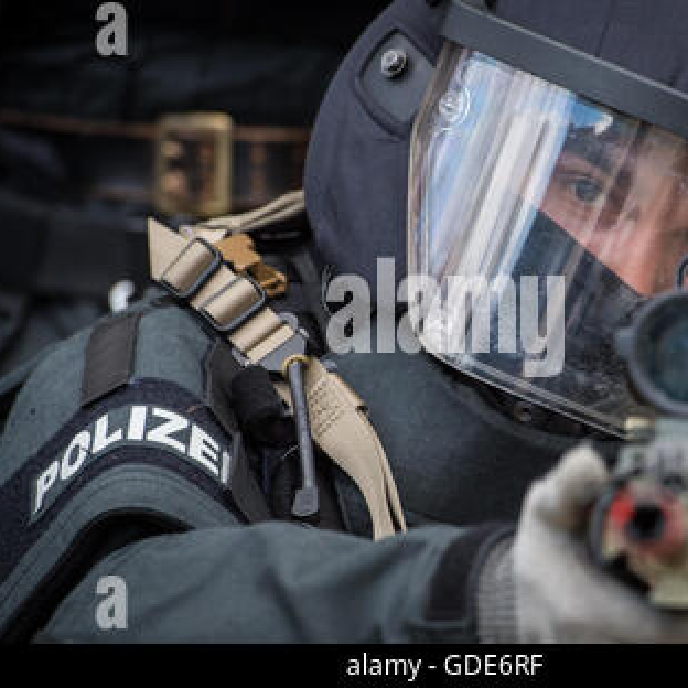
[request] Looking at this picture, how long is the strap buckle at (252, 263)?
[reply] 1.8 inches
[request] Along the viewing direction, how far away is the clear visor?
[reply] 44.2 inches
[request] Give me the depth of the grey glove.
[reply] 34.0 inches
